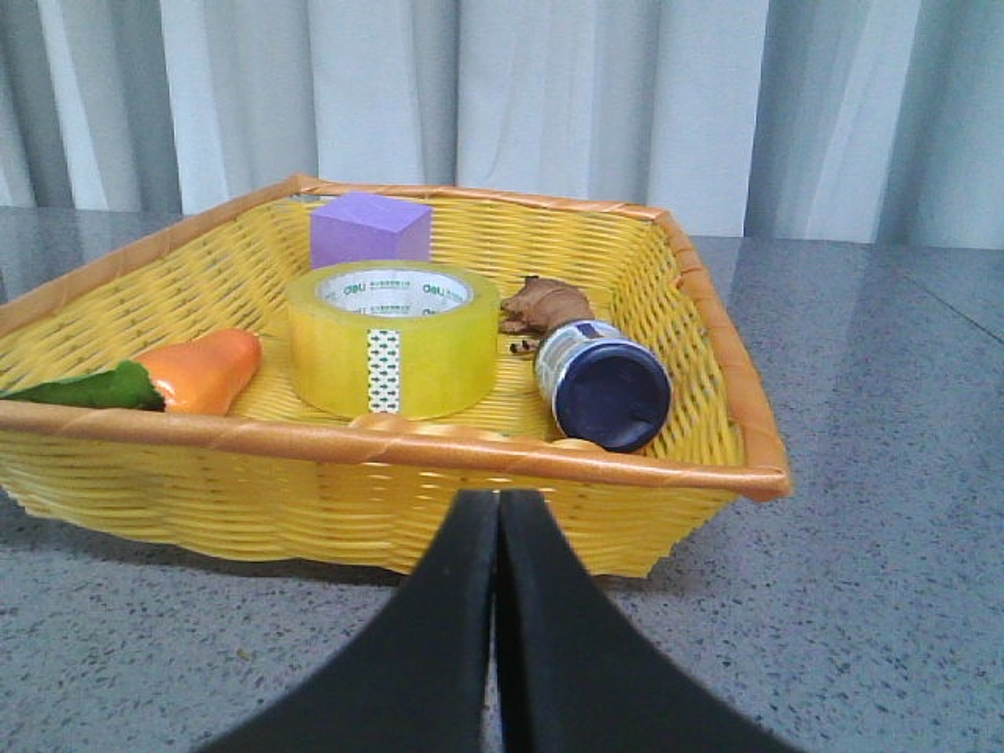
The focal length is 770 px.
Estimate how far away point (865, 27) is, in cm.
65.2
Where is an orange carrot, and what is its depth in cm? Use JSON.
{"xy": [200, 375], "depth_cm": 33.3}
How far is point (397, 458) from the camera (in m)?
0.22
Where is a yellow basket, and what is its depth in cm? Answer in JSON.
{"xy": [276, 479], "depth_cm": 23.7}
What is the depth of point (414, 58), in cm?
69.1
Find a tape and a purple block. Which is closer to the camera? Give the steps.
Tape: at (388, 336), depth ≈ 35.4 cm
Purple block: at (361, 226), depth ≈ 47.8 cm
Compare the depths: 35.4 < 47.8
Answer: tape
